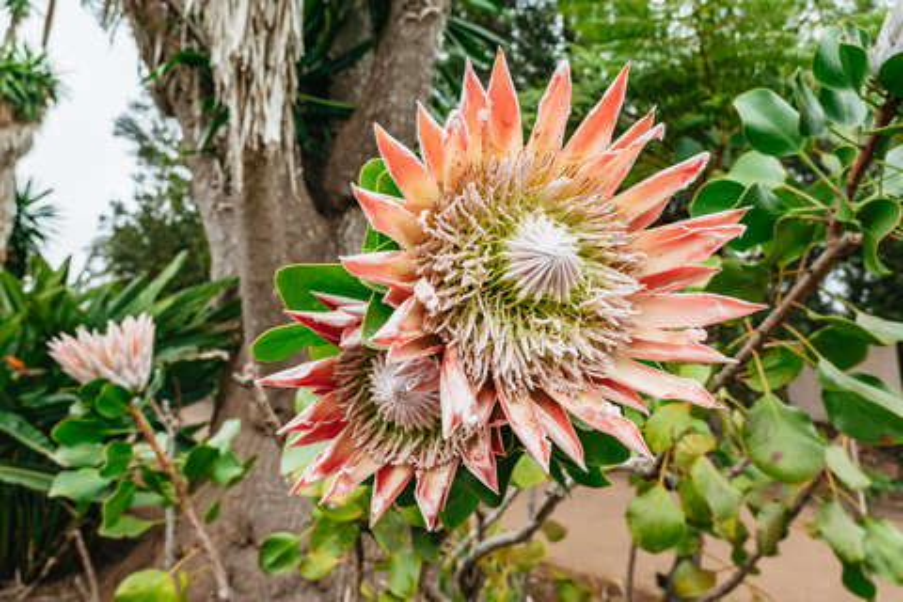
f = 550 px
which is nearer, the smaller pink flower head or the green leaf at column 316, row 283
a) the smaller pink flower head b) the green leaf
b) the green leaf
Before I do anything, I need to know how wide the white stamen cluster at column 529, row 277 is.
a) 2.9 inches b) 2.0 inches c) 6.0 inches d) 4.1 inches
d) 4.1 inches
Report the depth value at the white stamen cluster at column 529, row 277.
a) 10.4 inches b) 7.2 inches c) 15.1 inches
a) 10.4 inches
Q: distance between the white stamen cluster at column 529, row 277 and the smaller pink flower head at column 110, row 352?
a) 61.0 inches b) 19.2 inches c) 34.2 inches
b) 19.2 inches
